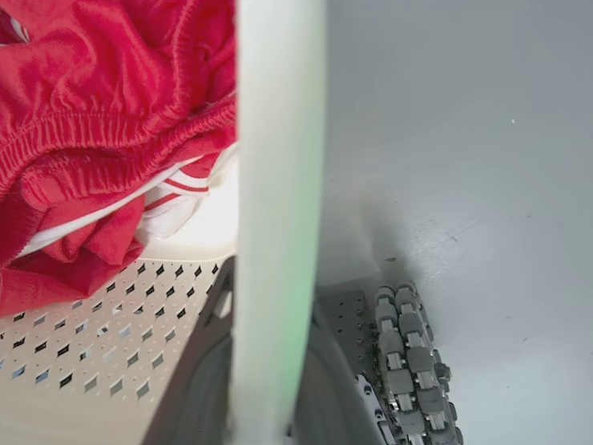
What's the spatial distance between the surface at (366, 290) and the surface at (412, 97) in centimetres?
22.5 cm
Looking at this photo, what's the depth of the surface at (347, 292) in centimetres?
50.0 cm
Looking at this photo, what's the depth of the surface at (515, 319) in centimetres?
48.2 cm
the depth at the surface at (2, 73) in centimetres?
17.0 cm
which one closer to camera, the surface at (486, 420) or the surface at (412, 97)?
The surface at (412, 97)
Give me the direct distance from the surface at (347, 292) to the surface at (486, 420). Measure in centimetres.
26.9 cm
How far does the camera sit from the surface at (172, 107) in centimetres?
17.8 cm
